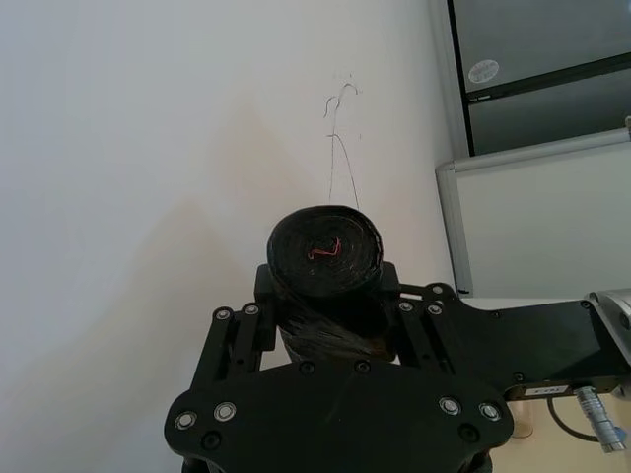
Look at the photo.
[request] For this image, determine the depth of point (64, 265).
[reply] About 140 millimeters
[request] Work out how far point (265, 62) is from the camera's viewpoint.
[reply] About 269 millimeters
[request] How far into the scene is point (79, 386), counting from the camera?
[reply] About 143 millimeters
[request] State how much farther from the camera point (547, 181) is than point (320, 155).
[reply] About 493 millimeters
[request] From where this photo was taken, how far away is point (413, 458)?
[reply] About 93 millimeters
